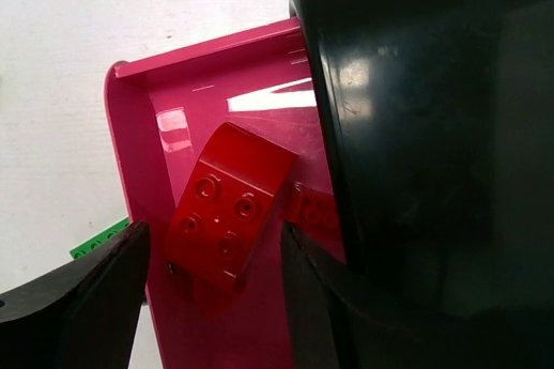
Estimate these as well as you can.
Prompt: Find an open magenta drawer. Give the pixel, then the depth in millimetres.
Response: (134, 169), 163mm

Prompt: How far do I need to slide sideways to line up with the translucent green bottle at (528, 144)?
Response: There isn't a translucent green bottle in this view.

